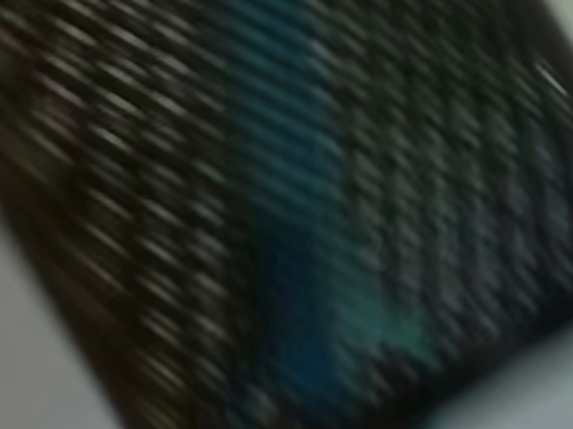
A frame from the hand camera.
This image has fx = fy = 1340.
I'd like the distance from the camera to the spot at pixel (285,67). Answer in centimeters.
~15.9 centimetres

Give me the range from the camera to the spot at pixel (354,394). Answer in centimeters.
~15.2 centimetres

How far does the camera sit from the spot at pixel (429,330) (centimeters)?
~15.1 centimetres

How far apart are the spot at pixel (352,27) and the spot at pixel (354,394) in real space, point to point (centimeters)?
~4.3 centimetres

